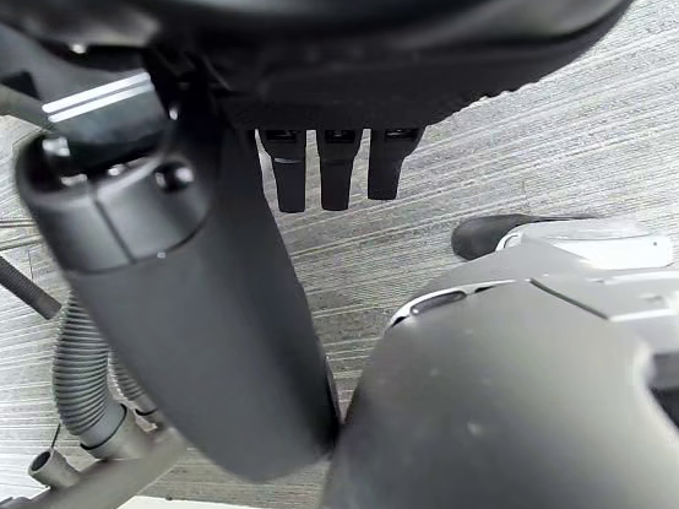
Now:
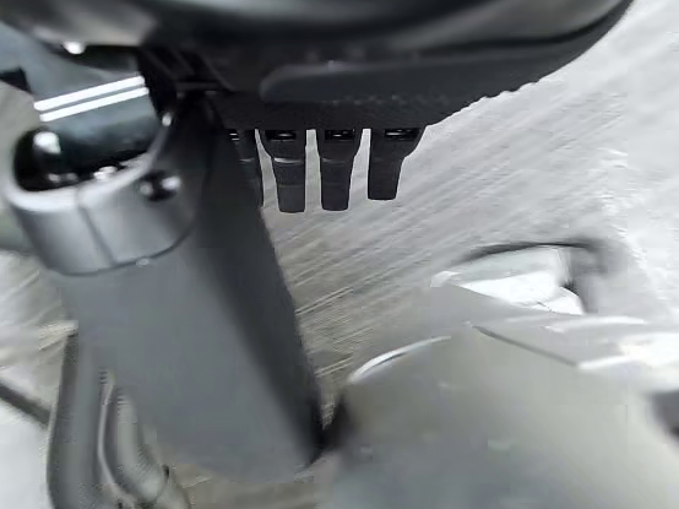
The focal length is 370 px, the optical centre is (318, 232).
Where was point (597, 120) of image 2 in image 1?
out of view
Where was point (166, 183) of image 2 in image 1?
moved
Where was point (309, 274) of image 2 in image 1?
[332, 214]
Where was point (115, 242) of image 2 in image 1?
moved
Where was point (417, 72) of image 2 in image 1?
on the gripper
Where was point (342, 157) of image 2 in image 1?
on the gripper
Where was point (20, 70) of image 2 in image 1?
on the gripper
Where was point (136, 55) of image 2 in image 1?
on the gripper
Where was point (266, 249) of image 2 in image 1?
on the gripper
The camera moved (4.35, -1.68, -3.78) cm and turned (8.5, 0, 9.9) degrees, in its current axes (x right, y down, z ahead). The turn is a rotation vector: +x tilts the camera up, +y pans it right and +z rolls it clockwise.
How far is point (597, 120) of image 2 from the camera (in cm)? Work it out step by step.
Match in image 1: out of view, so can't triangulate
Depth: about 52.7 cm
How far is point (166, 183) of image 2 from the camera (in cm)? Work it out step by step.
Match in image 1: it moved, so can't triangulate
Depth: about 4.8 cm
